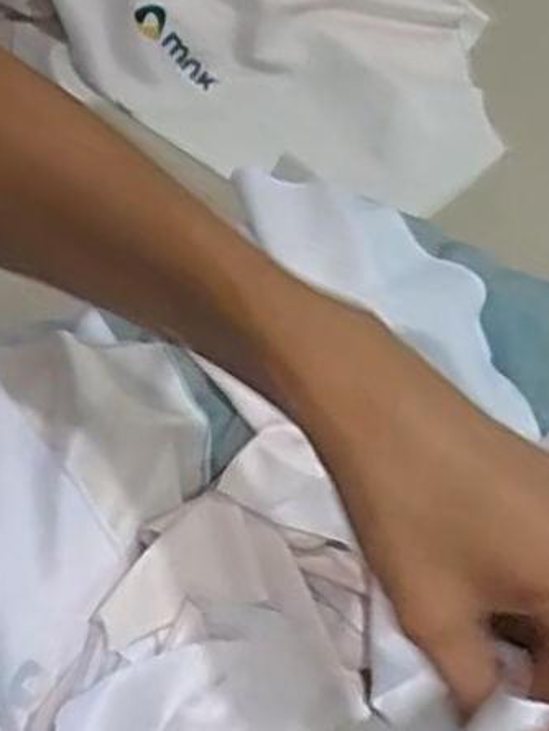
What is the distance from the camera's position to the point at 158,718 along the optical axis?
466 millimetres

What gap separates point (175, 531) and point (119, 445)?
48mm

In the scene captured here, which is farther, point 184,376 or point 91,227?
point 184,376

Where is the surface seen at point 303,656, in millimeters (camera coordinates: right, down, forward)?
(14, 139, 511)

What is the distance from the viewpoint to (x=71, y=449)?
1.599ft

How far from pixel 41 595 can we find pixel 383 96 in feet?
1.402

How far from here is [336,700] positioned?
20.15 inches

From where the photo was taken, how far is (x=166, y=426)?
1.648 ft

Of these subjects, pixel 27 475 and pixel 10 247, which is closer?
pixel 10 247

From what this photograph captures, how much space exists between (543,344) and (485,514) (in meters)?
0.305

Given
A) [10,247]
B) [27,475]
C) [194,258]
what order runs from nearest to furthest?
1. [194,258]
2. [10,247]
3. [27,475]

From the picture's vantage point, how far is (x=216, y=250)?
0.343 m

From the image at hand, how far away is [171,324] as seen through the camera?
0.357 m

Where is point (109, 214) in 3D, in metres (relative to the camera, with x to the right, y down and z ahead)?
(-0.052, -0.047, 0.354)

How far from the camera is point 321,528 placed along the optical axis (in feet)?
1.735

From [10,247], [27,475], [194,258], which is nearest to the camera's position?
[194,258]

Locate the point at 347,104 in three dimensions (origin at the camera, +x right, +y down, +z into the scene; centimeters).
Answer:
(4.9, -17.1, 75.3)

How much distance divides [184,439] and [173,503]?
1.19 inches

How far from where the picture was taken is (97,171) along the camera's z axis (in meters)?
0.359

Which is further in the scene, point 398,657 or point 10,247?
point 398,657

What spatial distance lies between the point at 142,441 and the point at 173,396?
3.0 cm

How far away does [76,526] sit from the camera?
479 mm

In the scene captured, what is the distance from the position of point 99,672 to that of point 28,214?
0.685 feet
